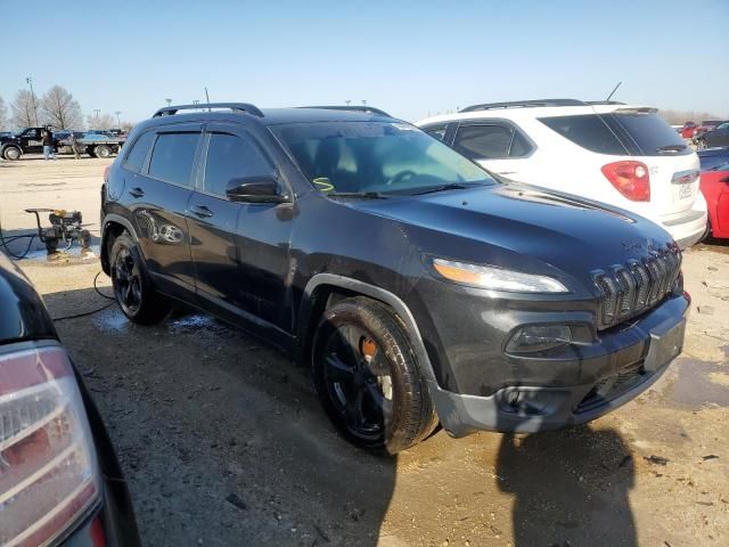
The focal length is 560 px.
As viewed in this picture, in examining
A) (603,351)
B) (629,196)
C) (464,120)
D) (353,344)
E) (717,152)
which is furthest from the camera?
(717,152)

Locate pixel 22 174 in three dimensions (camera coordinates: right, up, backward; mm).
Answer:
(-13938, 4012, -22812)

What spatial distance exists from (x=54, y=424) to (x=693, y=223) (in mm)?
5775

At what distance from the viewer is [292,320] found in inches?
126

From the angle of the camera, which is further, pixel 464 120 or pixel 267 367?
pixel 464 120

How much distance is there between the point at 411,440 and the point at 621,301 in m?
1.18

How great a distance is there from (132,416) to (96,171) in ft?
80.7

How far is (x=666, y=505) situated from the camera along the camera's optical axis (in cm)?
258

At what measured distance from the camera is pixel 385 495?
8.80 ft

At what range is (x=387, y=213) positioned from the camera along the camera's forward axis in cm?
280

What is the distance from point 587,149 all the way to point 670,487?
11.4 ft

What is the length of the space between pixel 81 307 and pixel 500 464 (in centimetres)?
442

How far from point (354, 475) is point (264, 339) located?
3.48 ft

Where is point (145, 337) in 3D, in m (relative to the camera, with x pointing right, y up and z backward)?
(-1.84, -0.54, -4.71)

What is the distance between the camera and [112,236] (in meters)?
5.21

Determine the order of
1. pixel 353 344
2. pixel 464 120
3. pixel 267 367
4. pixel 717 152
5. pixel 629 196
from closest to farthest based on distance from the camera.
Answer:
pixel 353 344 < pixel 267 367 < pixel 629 196 < pixel 464 120 < pixel 717 152

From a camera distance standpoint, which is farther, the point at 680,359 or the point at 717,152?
the point at 717,152

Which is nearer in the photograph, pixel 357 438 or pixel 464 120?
pixel 357 438

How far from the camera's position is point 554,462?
2.91 metres

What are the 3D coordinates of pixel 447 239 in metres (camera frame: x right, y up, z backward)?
(0.37, 0.15, -2.50)

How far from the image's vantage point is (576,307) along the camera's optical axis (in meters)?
2.33

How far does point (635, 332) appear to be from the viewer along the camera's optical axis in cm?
255

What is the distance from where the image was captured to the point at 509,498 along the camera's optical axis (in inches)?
104
